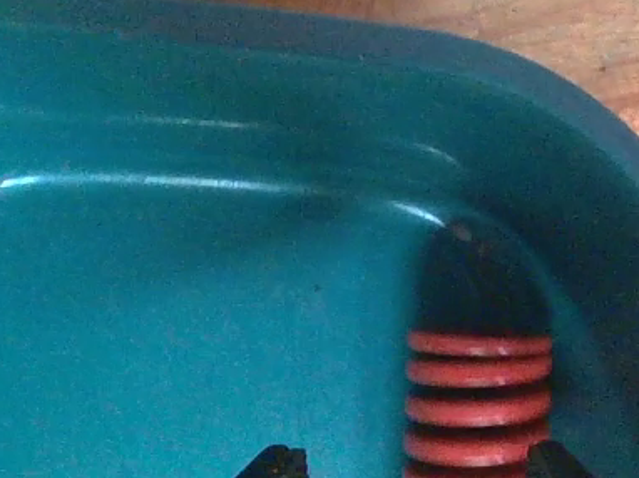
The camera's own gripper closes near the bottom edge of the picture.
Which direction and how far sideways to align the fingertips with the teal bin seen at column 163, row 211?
55 mm left.

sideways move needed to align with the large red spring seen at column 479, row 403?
11 mm right.

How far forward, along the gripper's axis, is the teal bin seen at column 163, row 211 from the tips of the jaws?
55 mm.

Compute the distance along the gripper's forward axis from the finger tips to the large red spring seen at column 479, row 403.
28 mm.

